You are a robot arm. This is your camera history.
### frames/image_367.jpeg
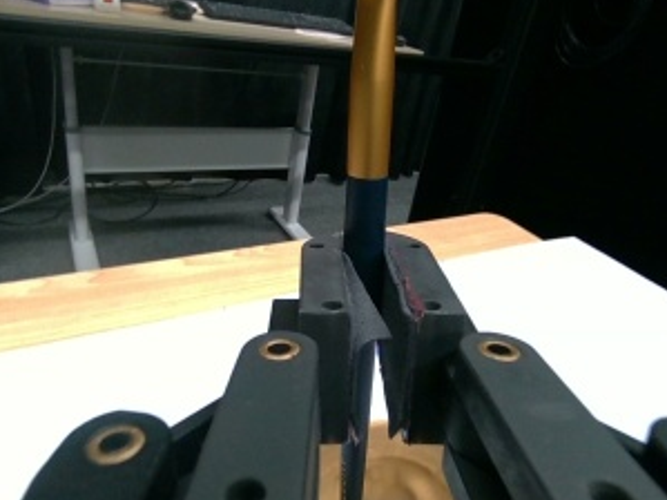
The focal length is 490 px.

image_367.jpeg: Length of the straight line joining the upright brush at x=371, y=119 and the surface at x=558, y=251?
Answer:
46.4 centimeters
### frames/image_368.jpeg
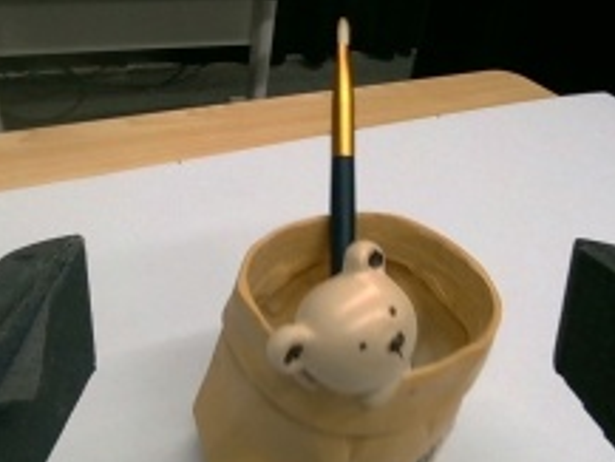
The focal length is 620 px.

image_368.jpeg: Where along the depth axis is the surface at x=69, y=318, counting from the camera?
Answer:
8.5 centimeters
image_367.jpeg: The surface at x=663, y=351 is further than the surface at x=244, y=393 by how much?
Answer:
31.3 centimeters
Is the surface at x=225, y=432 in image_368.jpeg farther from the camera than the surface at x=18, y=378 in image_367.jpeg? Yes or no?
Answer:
no
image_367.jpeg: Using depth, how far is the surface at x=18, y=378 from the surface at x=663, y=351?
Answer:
43.5 centimeters
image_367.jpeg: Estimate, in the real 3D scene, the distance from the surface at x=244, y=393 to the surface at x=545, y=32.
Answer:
145.9 centimeters
